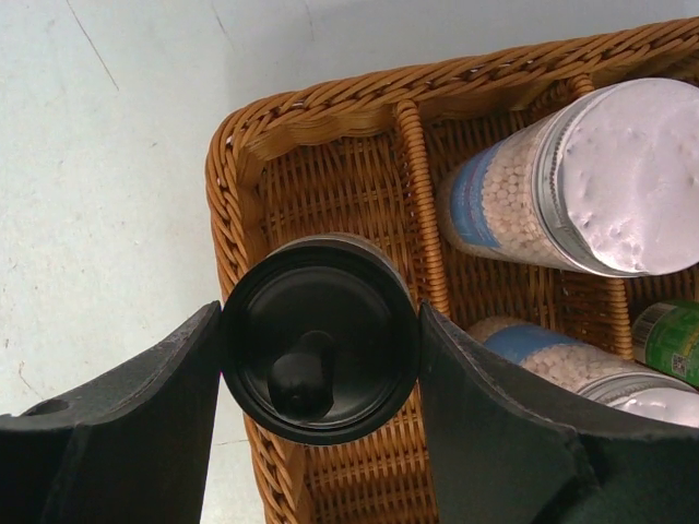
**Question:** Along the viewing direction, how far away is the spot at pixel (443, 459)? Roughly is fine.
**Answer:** Approximately 12 cm.

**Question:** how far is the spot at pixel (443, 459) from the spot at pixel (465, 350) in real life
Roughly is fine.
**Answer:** Approximately 3 cm.

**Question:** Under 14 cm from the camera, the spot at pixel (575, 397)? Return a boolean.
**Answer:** True

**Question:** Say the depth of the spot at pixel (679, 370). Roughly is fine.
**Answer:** Approximately 23 cm.

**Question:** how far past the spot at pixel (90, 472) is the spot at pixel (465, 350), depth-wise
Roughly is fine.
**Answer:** Approximately 5 cm.

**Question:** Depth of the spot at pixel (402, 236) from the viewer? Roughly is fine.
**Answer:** Approximately 29 cm.

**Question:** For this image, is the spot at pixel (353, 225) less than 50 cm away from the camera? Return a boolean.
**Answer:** True

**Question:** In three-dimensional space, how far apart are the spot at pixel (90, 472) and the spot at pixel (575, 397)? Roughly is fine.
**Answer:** Approximately 8 cm.

